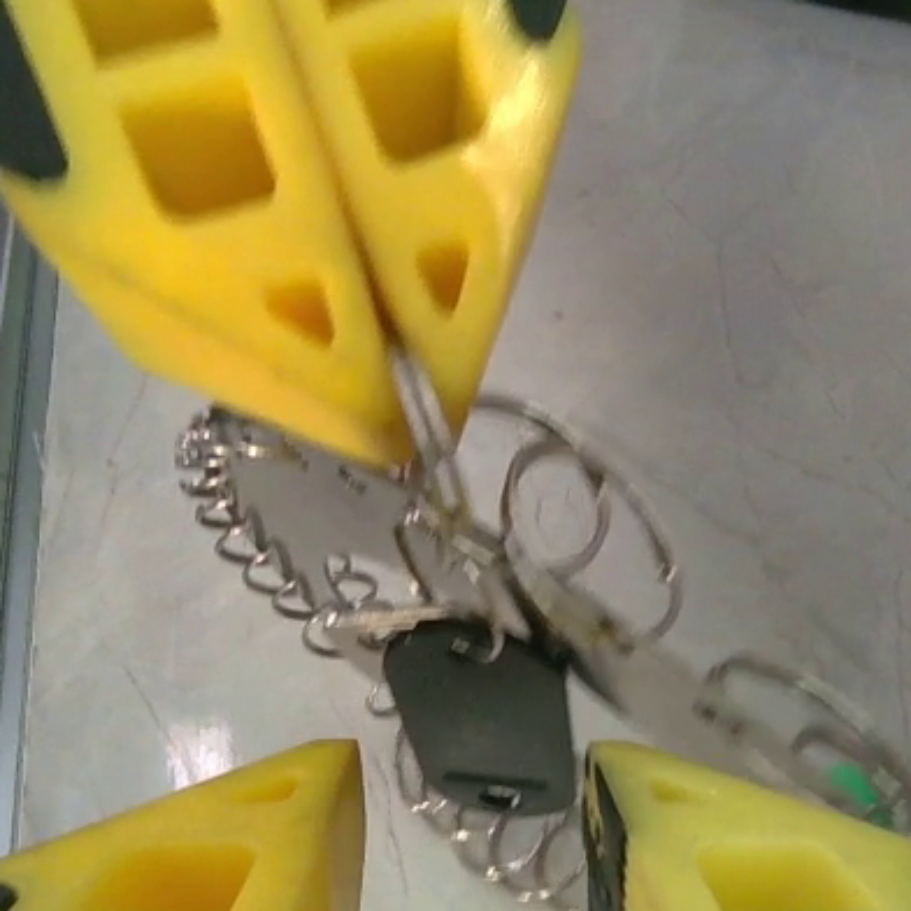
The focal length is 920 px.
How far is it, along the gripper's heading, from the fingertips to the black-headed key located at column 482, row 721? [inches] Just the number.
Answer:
0.5
